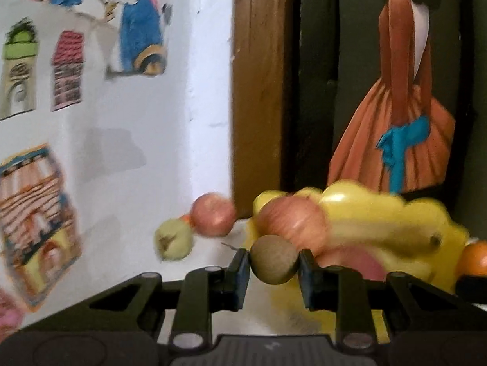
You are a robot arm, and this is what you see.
Which direction, right or left from the camera's perspective, does the small brown round fruit at pixel (273, 259) travel if someone pushes it directly toward the pale green fruit at pixel (173, 239)?
=> Left
Would the red apple need a longer hook than the small brown round fruit at pixel (273, 259) to pull it in to the camera?
=> Yes
Where would you grab the yellow bowl at pixel (451, 228), its right or left side, to pull it in toward the middle of the image?
=> Left
